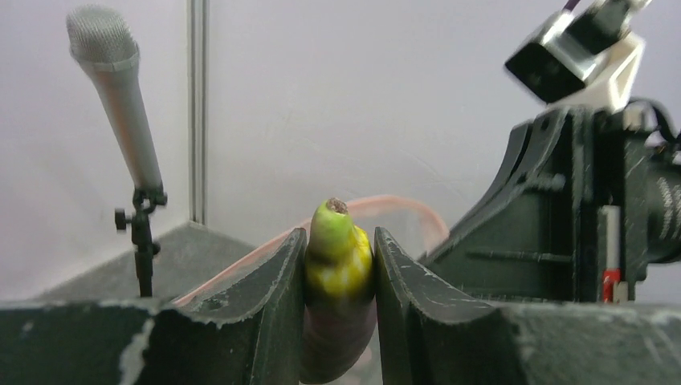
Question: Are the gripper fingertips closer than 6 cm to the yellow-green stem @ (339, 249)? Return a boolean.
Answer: true

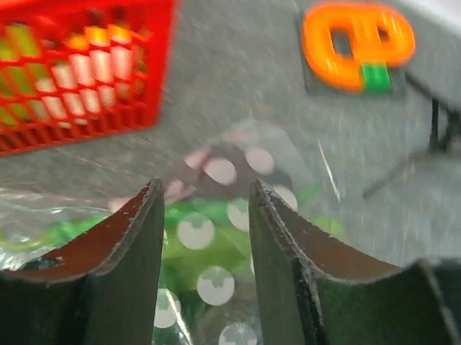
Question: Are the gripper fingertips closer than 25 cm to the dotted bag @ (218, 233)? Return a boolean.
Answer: true

